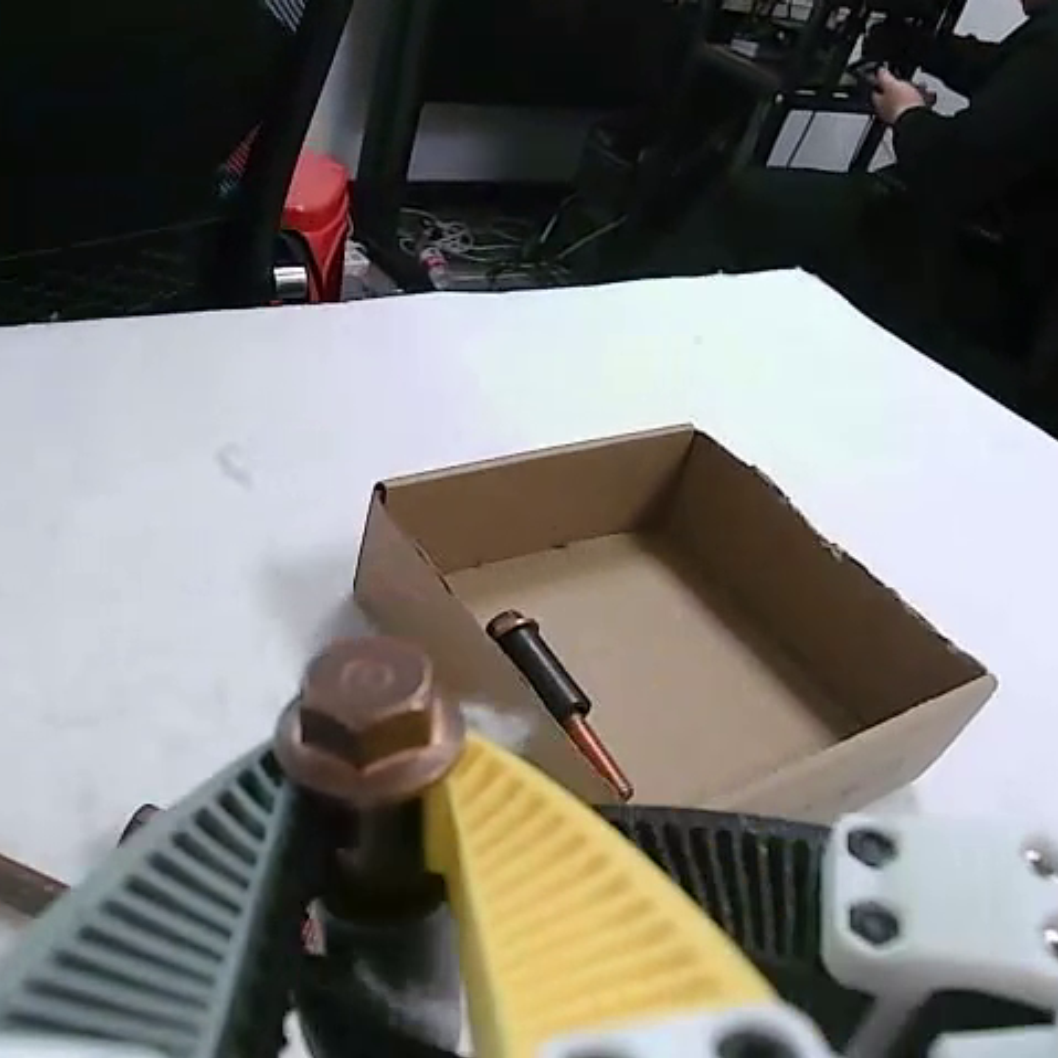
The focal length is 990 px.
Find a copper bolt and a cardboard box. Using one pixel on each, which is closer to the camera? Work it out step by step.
Copper bolt: at (372, 729), depth ~ 10.9 cm
Cardboard box: at (760, 679), depth ~ 39.1 cm
Comparison: 10.9 < 39.1
Closer: copper bolt
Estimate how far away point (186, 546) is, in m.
0.379
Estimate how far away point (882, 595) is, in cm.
36.5
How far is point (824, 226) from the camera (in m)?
1.556
